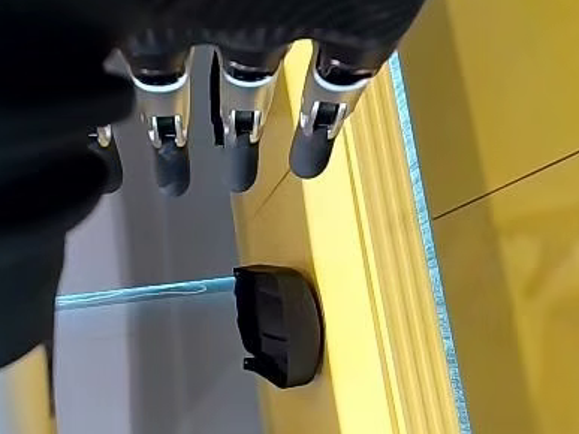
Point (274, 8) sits 8 centimeters from the camera.
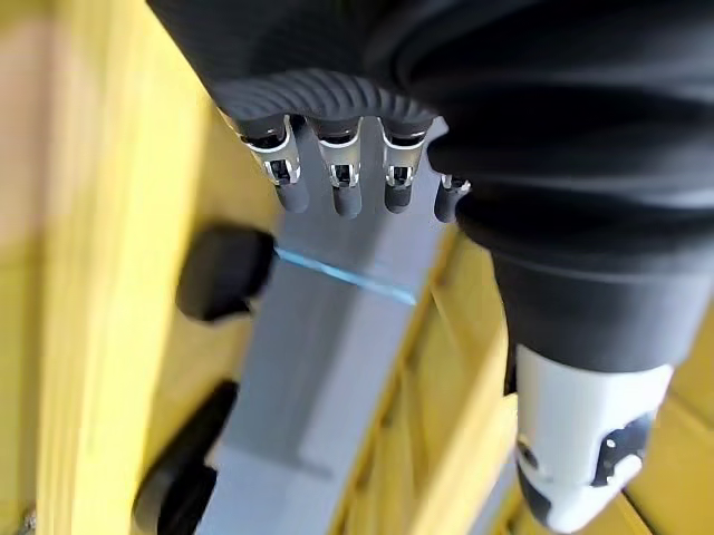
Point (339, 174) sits 17 centimeters from the camera.
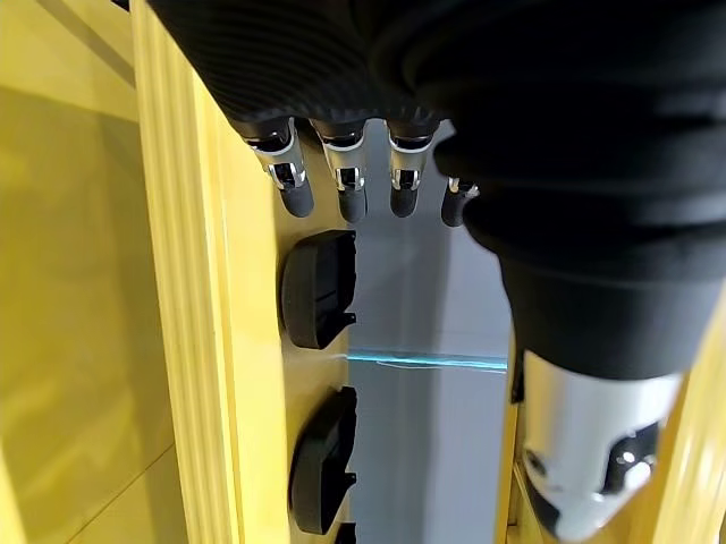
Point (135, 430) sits 54 centimeters from the camera.
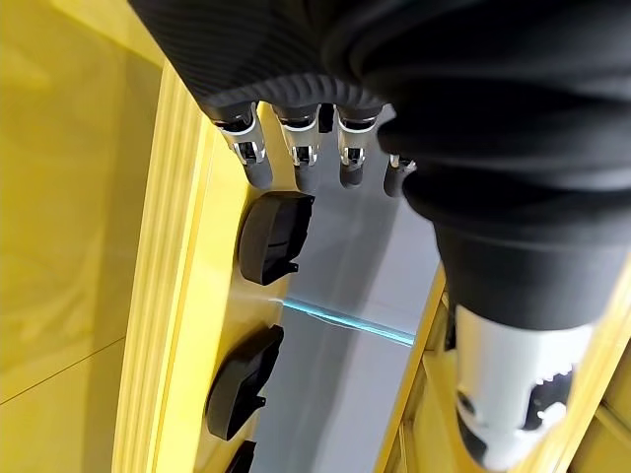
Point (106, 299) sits 56 centimeters from the camera.
